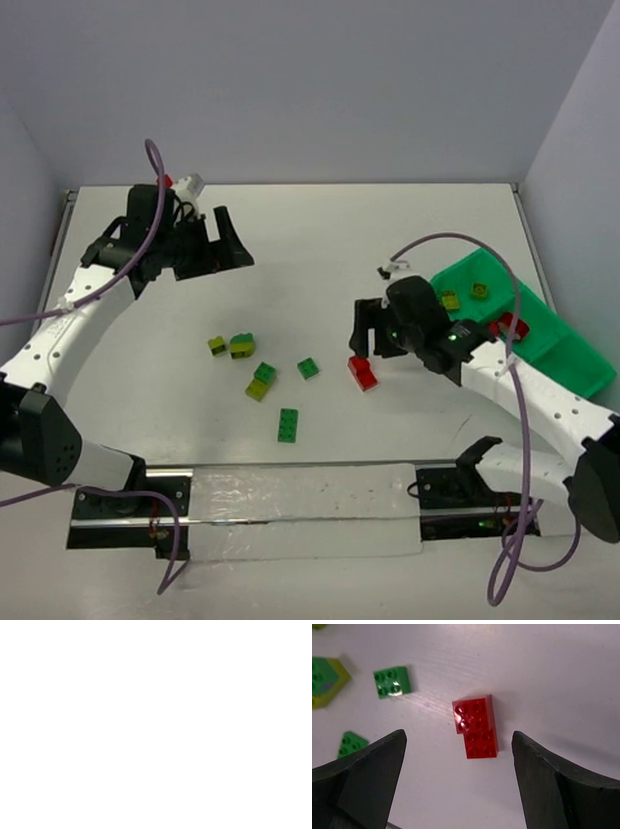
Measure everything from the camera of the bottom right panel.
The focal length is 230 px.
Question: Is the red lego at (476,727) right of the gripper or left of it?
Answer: right

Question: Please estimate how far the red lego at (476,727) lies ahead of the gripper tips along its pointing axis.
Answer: 3.9 cm

